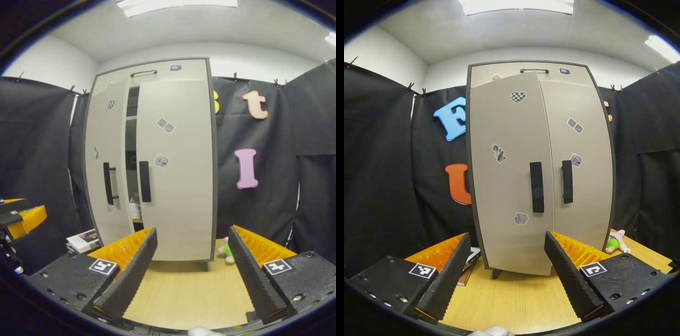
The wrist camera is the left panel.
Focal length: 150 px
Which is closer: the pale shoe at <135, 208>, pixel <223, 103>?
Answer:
The pale shoe at <135, 208>
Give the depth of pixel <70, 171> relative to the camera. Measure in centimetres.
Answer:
108.0cm
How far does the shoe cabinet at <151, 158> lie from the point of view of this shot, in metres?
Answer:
0.472m
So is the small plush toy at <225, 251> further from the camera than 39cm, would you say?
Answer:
Yes
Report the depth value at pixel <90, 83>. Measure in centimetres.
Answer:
111.0cm
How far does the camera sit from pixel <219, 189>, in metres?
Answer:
1.001m
